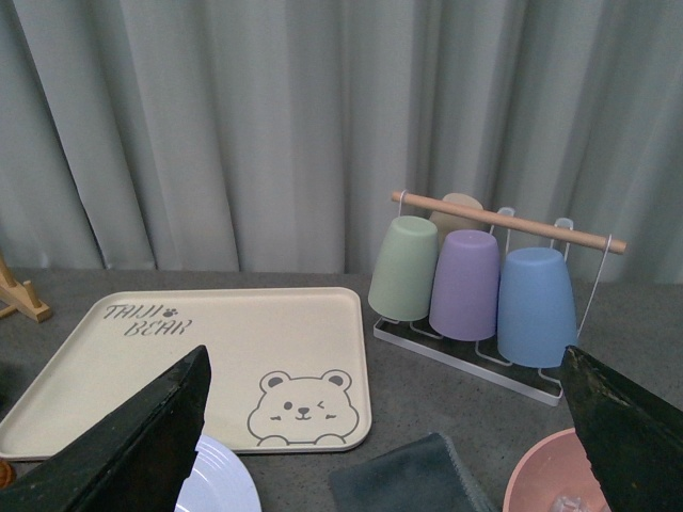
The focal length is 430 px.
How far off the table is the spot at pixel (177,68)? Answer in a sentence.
Measured up from the table, the spot at pixel (177,68) is at 31.6 cm.
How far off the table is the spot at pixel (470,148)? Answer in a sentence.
Measured up from the table, the spot at pixel (470,148) is at 20.3 cm.
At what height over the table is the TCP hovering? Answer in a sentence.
The fingertips are 30.1 cm off the table.
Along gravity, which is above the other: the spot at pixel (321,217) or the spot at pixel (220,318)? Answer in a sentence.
The one that's higher is the spot at pixel (321,217).
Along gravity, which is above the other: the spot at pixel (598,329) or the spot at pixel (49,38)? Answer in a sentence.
The one that's higher is the spot at pixel (49,38).
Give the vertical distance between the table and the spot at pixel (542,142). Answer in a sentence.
Relative to the table, the height of the spot at pixel (542,142) is 21.2 cm.
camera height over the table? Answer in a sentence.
The camera is 37.0 cm above the table.
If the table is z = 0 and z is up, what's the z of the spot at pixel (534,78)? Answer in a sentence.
The spot at pixel (534,78) is 29.5 cm above the table.
